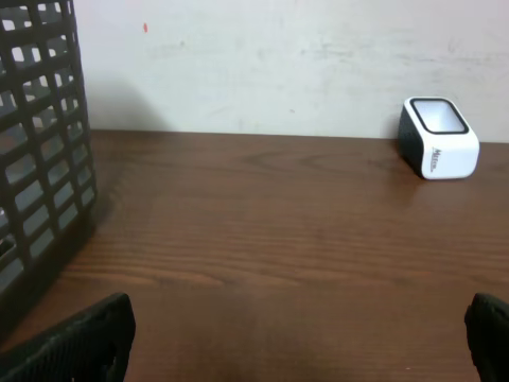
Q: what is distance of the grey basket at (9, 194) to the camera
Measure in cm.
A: 22.8 cm
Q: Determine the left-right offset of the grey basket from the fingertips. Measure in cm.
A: left by 19.3 cm
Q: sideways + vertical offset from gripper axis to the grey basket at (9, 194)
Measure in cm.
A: left by 19.3 cm; down by 3.0 cm
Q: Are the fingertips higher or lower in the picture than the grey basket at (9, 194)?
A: lower
